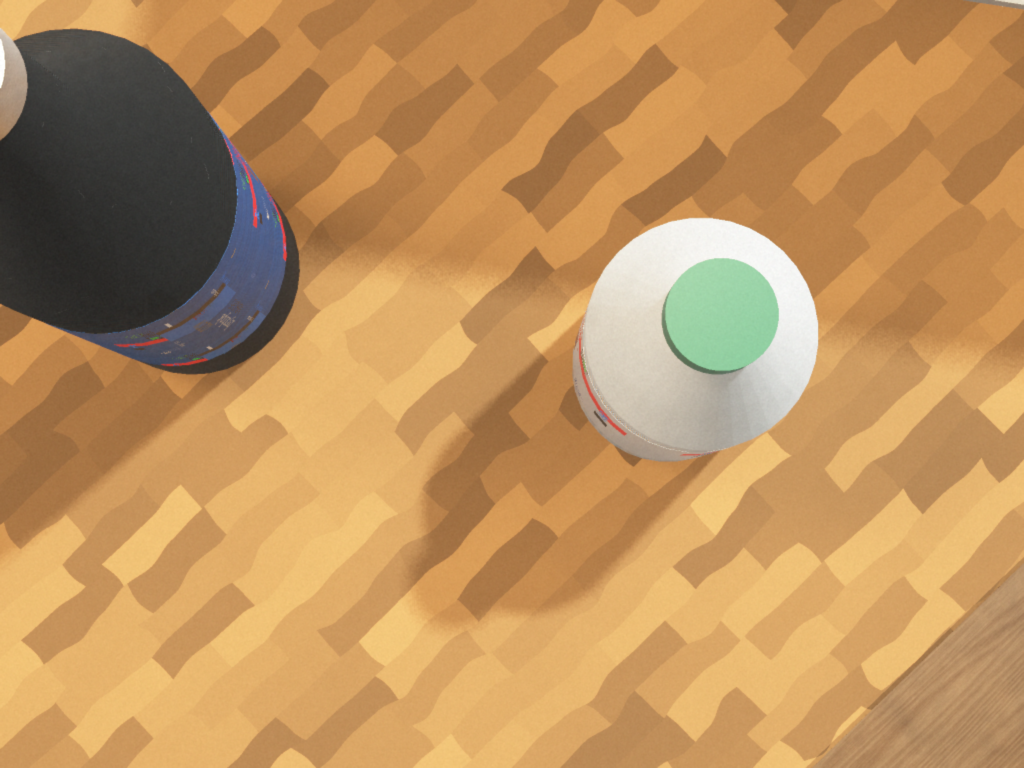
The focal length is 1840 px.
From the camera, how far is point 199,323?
0.55 meters

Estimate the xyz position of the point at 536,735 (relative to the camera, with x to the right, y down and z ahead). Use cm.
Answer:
(0.9, 12.4, 64.8)

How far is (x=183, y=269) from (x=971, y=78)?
32.4 centimetres

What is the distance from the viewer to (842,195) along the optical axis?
661 mm

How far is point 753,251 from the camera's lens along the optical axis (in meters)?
0.53

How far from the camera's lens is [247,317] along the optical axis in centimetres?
59.1

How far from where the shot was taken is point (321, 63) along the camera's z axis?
0.67 metres

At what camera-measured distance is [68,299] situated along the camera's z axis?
0.46m

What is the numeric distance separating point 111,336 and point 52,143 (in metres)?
0.12

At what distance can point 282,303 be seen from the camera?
63.5 centimetres

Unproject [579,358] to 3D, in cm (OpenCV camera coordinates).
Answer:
(2.1, -0.8, 58.3)

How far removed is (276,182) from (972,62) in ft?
0.84

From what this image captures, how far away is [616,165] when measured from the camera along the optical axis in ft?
2.17

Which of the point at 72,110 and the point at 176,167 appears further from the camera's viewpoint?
the point at 176,167

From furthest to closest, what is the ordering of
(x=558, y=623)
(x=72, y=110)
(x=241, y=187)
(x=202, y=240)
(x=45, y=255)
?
(x=558, y=623) > (x=241, y=187) > (x=202, y=240) > (x=45, y=255) > (x=72, y=110)

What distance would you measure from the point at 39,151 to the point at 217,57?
0.903ft

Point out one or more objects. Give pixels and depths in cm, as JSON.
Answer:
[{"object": "bottle", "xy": [694, 341], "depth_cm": 48.4}]

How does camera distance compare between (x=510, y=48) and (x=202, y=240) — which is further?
(x=510, y=48)
